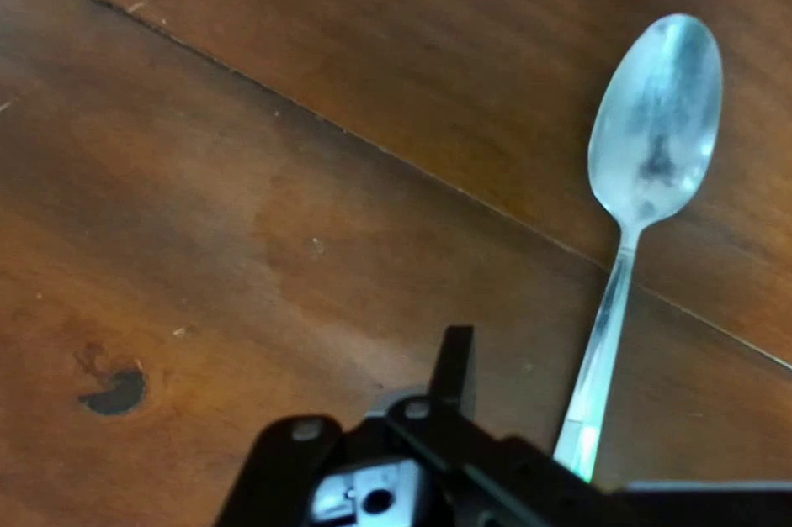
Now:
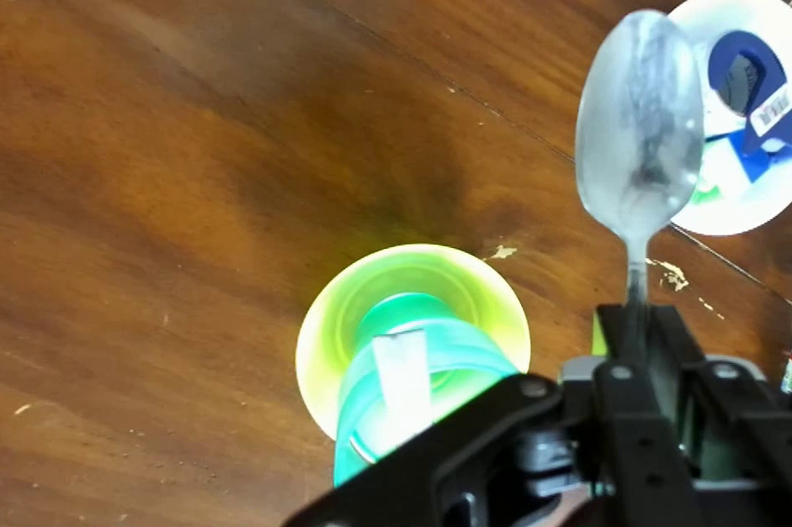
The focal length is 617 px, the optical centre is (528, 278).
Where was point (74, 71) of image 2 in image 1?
[257, 422]
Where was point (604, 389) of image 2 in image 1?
on the gripper
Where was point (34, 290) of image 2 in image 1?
out of view
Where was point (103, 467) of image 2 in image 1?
out of view
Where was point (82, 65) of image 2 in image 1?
[268, 414]
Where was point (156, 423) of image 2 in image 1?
out of view
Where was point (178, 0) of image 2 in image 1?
[405, 306]
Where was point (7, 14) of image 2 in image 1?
[171, 353]
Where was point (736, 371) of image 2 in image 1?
on the gripper
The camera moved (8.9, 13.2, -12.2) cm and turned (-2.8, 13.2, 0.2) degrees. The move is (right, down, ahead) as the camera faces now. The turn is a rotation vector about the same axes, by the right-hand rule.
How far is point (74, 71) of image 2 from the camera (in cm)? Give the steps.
In image 1: (257, 422)
Lens distortion: small
Corrected for the turn = (257, 422) rotated by (2.8, -13.2, -0.2) degrees = (70, 410)
Disparity in y = 410 - 71 = 339 px
Pixels from centre = 410 - 278 = 132 px
Depth = (focal length * move down - pixels from centre * move ahead) / disparity = (617 * 13.2 - 132 * (-12.2)) / 339 = (8144.4 - (-1610.4)) / 339 = 9754.8 / 339 = 28.8 cm
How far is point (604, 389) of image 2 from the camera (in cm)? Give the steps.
In image 1: it moves with the camera, so can't triangulate
Depth ≈ 12.1 cm
